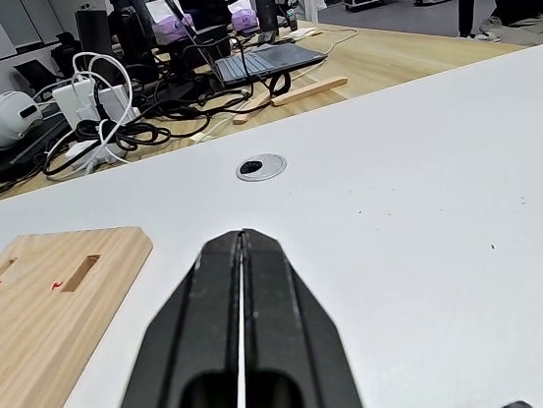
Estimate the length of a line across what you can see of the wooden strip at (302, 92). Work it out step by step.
Physical span ~ 13.2 cm
Endpoints: (273, 102), (347, 78)
Span in pixels = sqrt((347 - 273)**2 + (102 - 78)**2) = 78 px
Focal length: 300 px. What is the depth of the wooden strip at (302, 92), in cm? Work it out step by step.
Depth = focal length * physical span / span in pixels = 300 * 13.2 / 78 = 50.8 cm
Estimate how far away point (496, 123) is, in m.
0.29
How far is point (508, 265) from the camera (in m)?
0.17
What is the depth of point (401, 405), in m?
0.13
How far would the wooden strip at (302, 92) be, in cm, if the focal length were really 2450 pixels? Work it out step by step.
Depth = focal length * physical span / span in pixels = 2450 * 13.2 / 78 = 414.6 cm
